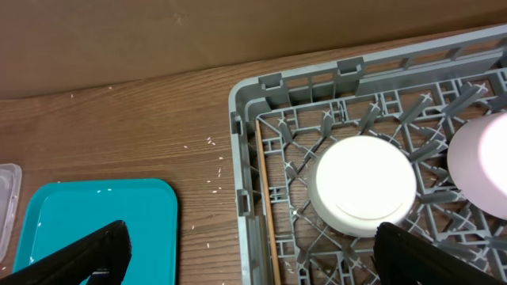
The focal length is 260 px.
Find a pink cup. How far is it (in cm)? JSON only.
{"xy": [478, 146], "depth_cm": 25.2}
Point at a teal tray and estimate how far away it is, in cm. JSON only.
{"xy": [73, 207], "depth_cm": 45.5}
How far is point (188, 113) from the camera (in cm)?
45.3
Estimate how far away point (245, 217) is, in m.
0.283
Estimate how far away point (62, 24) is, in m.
0.352
